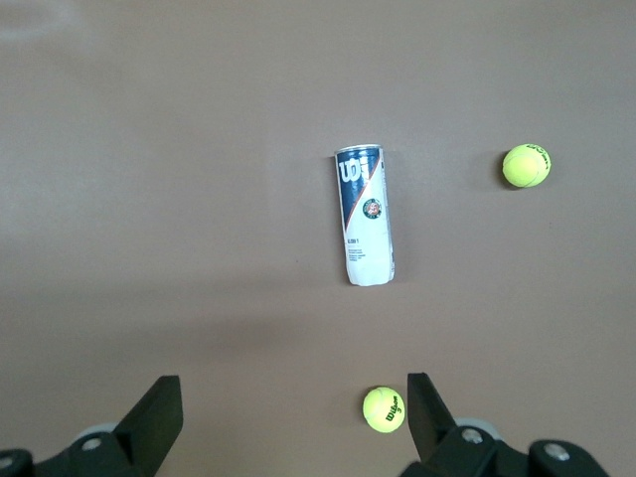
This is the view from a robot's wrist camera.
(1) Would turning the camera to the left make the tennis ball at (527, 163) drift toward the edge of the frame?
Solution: yes
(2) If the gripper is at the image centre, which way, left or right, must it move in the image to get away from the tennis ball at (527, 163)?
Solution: left
